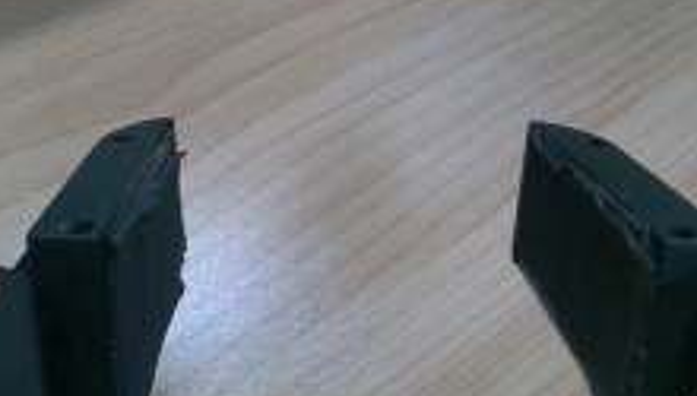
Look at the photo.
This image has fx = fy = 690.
1. What's the 3D distance pixel (521,58) to the desk at (350,42)?
approx 5.4 cm
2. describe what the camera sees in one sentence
Two dark gripper fingers are held open over a bare, light wood-grain surface.
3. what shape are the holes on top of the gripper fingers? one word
Round
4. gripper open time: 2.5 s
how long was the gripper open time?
2.5 s
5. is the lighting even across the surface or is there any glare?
It's uneven, with a bright patch of glare near the left finger.
6. What's the range from the camera to pixel (489,334)?
Depth: 16.0 cm.
